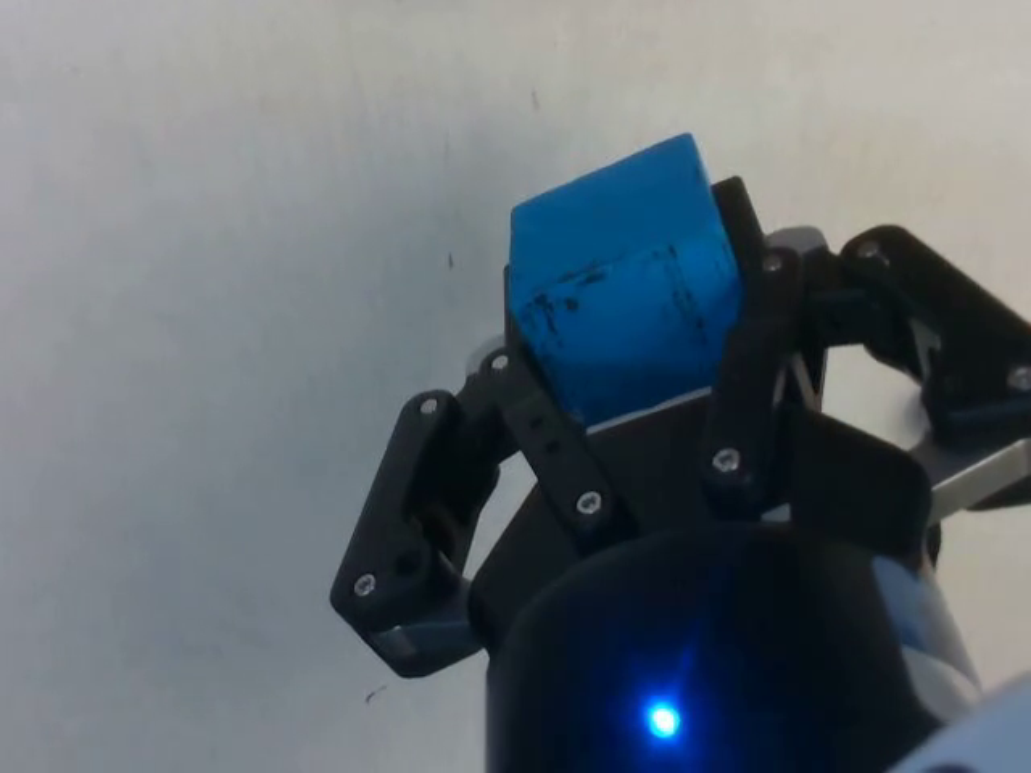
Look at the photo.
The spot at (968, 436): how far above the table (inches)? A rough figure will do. ~9 in
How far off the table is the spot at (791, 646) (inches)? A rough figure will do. ~11 in
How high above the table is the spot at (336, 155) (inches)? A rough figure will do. ~0 in
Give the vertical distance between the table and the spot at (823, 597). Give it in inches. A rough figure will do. ~11 in
